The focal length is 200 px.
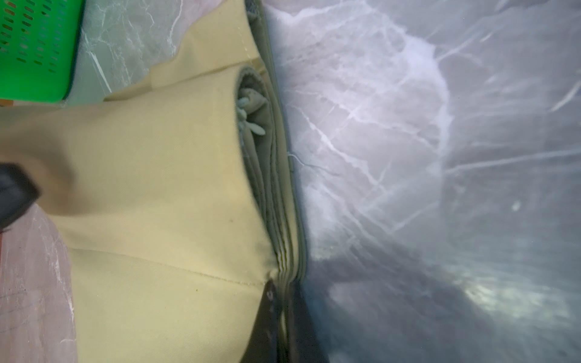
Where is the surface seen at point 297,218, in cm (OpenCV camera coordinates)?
(0.7, 1.9, 9.8)

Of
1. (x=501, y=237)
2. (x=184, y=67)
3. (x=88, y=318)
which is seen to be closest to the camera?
(x=501, y=237)

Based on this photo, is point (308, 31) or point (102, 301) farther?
point (102, 301)

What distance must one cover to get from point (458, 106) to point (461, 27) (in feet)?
0.090

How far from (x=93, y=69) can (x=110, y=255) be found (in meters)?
0.218

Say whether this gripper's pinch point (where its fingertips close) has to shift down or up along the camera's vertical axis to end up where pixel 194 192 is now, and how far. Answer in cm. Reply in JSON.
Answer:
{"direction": "up", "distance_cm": 4.4}

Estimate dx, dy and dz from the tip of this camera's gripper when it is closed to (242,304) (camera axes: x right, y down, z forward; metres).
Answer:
(-0.019, 0.009, 0.006)

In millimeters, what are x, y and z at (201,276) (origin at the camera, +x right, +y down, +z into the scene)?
(-43, 50, 108)

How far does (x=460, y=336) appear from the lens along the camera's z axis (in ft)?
0.229

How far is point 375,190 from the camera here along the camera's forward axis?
8.5 centimetres

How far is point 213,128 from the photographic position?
0.079m

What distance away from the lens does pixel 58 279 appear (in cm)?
25.4

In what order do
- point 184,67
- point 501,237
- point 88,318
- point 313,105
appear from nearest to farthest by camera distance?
point 501,237 < point 313,105 < point 184,67 < point 88,318

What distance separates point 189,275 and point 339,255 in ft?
0.261

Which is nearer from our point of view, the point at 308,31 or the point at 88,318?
the point at 308,31

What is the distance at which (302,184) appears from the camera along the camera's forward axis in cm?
10.1

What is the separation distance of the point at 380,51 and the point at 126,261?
18.0 centimetres

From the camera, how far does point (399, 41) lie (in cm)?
8.4

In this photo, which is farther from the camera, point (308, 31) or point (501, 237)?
point (308, 31)

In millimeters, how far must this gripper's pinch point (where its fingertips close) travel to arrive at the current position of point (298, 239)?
24

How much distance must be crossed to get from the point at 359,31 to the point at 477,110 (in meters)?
0.056

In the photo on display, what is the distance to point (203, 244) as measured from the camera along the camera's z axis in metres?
0.098

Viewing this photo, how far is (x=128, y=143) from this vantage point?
0.095 metres

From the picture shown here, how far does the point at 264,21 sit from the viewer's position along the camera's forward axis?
0.113 metres

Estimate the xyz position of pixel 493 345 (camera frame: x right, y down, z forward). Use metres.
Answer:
(0.068, 0.051, 0.066)

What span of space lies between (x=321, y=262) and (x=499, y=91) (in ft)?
0.290

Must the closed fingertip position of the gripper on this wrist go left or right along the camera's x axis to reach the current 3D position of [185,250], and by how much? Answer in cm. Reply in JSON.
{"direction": "left", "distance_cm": 4.9}
